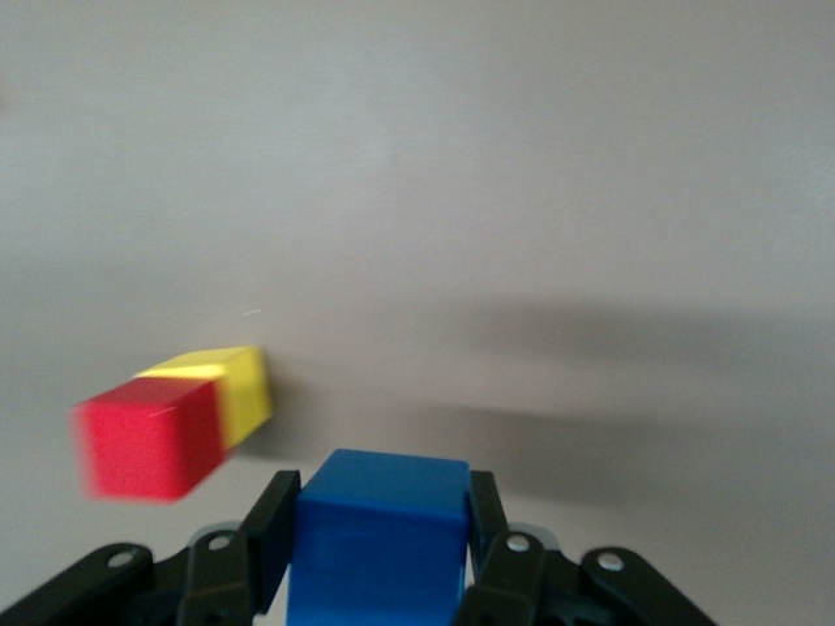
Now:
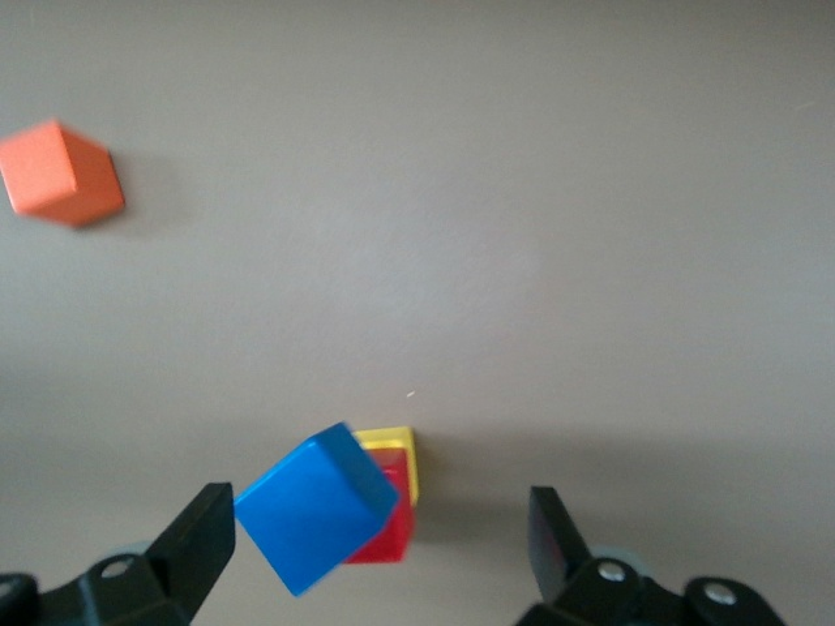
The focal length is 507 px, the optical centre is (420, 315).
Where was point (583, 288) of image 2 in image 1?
[438, 191]
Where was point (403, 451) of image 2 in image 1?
[217, 380]
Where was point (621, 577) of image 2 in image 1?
on the gripper
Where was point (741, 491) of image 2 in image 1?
[602, 414]
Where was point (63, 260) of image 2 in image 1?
out of view
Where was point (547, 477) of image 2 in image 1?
[399, 400]
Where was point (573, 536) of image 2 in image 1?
on the gripper
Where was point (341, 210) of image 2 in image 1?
[162, 102]
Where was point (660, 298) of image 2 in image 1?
[526, 201]
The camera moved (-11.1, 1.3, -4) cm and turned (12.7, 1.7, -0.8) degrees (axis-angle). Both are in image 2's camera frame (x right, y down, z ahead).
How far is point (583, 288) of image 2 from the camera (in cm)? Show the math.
In image 1: (438, 191)
Lens distortion: small
With the camera's turn undone = (438, 191) rotated by (-12.7, -1.7, 0.8) degrees = (423, 306)
Shift in x = 423 - 583 = -160 px
Pixels from centre = 423 - 420 = 3 px
Depth = (focal length * move right - pixels from centre * move ahead) / shift = (507 * (-11.1) - 3 * (-4)) / (-160) = (-5627.7 - (-12)) / (-160) = -5615.7 / (-160) = 35.1 cm
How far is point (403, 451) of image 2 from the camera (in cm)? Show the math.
In image 1: (217, 380)
Lens distortion: small
With the camera's turn undone = (217, 380) rotated by (-12.7, -1.7, 0.8) degrees = (186, 498)
Shift in x = 186 - 403 = -217 px
Pixels from centre = 186 - 420 = -234 px
Depth = (focal length * move right - pixels from centre * move ahead) / shift = (507 * (-11.1) - (-234) * (-4)) / (-217) = (-5627.7 - 936) / (-217) = -6563.7 / (-217) = 30.2 cm
